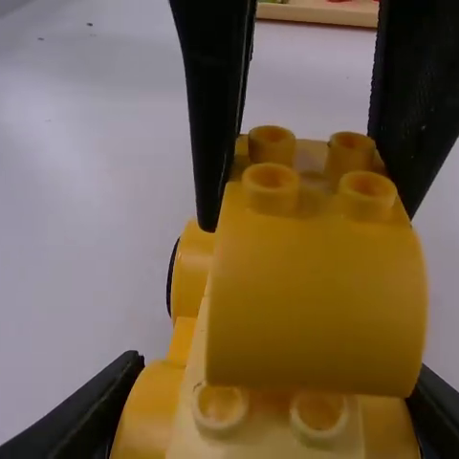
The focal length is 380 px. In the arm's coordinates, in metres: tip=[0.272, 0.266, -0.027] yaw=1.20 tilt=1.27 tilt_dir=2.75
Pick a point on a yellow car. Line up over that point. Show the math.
Yellow car: at (267, 436)
Spot straight below the gripper: (264, 371)
Offset right in the picture ≈ -0.001 m
Offset up in the picture ≈ -0.024 m
Picture right, in the arm's axes = (cos(yaw), sin(yaw)) = (cos(1.20), sin(1.20)) = (0.362, 0.932)
Picture up, in the arm's axes = (-sin(yaw), cos(yaw)) = (-0.932, 0.362)
Move = offset right × picture right + offset up × picture up = -0.001 × (0.362, 0.932) + (-0.024) × (-0.932, 0.362) = (0.022, -0.010) m
New position = tip + move = (0.272, 0.266) + (0.022, -0.010) = (0.294, 0.256) m
Distance to move = √(0.022² + (-0.010)²) = 0.024 m
Lined up to begin with (within 0.02 m)? 0.024 ≥ 0.02, so no
